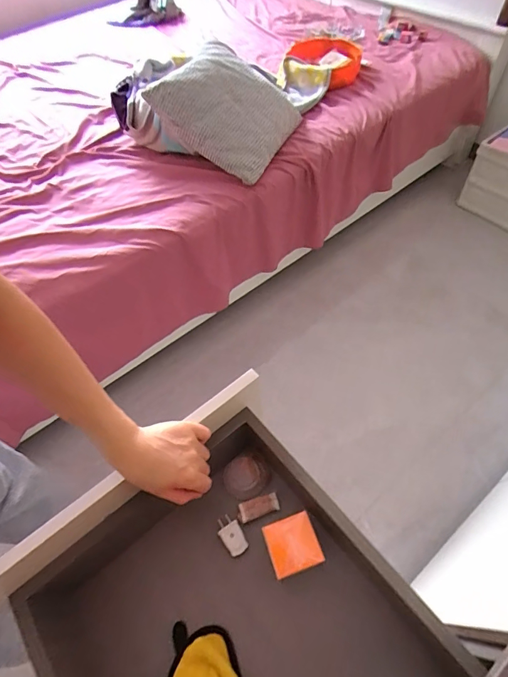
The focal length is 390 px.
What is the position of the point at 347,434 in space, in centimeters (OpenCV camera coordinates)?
(30.1, 30.7, 125.4)

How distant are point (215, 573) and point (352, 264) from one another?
123.9 centimetres

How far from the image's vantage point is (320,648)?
1.641 feet

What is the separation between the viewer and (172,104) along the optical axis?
3.411 feet

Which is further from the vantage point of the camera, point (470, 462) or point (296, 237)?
point (296, 237)

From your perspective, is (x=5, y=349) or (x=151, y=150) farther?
(x=151, y=150)

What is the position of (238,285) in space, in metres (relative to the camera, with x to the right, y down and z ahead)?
(-0.050, -0.174, 1.279)

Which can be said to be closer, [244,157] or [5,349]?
[5,349]

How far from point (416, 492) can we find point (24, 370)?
3.586ft

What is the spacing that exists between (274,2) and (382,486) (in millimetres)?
2422

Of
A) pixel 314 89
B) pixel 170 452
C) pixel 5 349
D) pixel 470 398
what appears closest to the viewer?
pixel 5 349

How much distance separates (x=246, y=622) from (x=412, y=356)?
3.235ft

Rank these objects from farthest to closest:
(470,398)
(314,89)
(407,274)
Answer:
1. (407,274)
2. (314,89)
3. (470,398)

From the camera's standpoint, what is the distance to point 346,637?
0.50m

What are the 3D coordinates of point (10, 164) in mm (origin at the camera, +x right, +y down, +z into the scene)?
(-793, -568, 1273)

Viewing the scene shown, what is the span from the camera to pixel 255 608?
0.53 meters

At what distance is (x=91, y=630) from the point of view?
0.52 metres

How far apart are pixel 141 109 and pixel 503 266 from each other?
140.8 cm

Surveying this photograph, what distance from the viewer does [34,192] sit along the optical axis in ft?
3.84

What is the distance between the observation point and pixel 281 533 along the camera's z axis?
517 millimetres

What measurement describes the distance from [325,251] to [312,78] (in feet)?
2.03

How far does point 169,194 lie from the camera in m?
1.12

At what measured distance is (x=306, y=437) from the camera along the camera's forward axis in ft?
4.20
